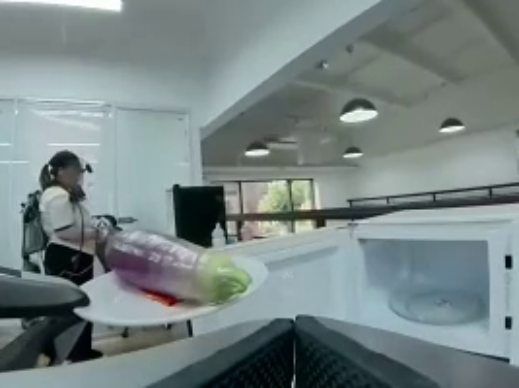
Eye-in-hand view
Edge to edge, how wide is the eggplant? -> 3.7 centimeters.
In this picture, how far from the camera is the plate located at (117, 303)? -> 16.7 centimeters.
